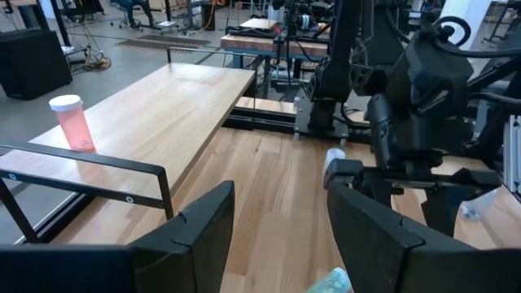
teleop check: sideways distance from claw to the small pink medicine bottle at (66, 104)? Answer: Left 20.2 cm.
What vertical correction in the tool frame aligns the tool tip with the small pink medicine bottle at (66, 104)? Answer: Up 0.9 cm.
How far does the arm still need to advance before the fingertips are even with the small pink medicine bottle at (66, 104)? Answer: About 15.7 cm.
